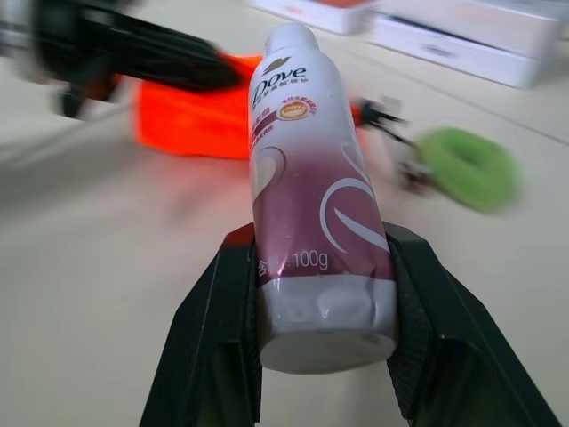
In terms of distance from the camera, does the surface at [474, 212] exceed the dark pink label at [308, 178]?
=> yes
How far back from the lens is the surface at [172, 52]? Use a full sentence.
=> The range from the camera to the surface at [172, 52] is 20.2 cm.
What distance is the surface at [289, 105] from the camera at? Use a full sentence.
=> From the viewpoint of this photo, the surface at [289, 105] is 10.8 cm away.
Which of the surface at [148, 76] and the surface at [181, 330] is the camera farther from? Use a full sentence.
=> Seen from the camera, of the surface at [148, 76] and the surface at [181, 330] the further one is the surface at [148, 76].
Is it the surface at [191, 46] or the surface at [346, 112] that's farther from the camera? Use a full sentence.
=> From the camera's viewpoint, the farther of the surface at [191, 46] and the surface at [346, 112] is the surface at [191, 46].
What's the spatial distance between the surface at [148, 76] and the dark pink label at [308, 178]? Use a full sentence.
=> A straight line from the surface at [148, 76] to the dark pink label at [308, 178] would be 16.6 cm long.
